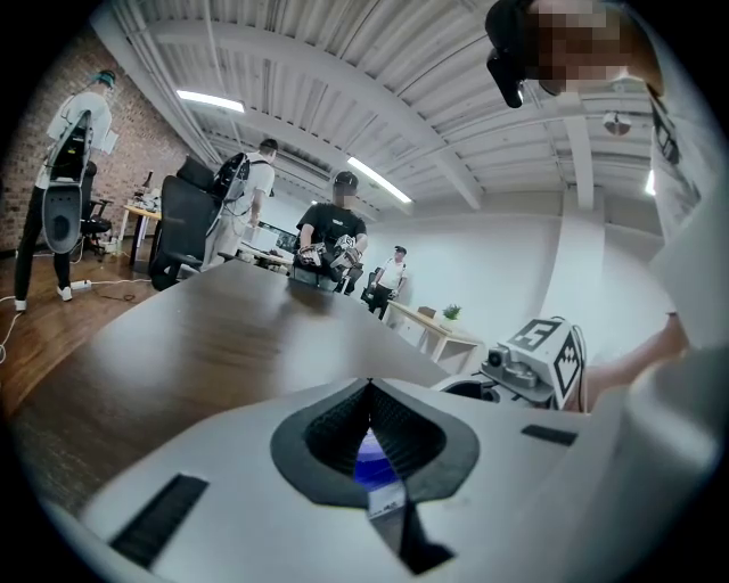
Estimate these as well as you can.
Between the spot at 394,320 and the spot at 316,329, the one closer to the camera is the spot at 316,329.
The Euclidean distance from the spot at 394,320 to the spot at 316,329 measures 3.11m.
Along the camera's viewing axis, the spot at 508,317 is 1.75m out.
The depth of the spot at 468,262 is 2.38m.
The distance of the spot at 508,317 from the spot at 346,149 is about 3.65m.
